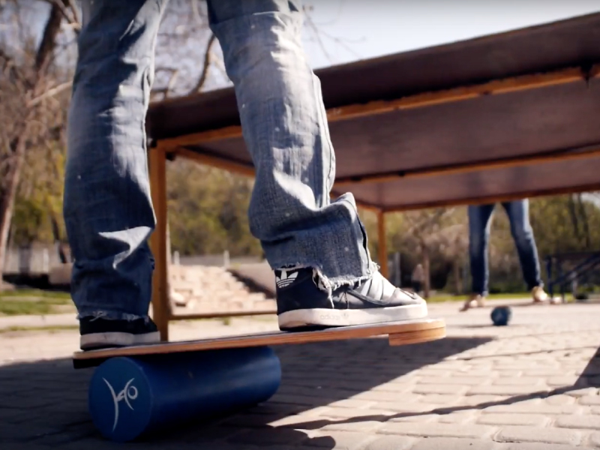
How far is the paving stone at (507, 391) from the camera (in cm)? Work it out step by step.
Edges: (467, 390), (548, 390)
Physical span ≈ 29.4 cm
Span in pixels = 548 − 467 = 81 px
Focal length ≈ 610 px
Distance from the camera = focal length × physical span / span in pixels = 610 × 29.4 / 81 = 221.4 cm
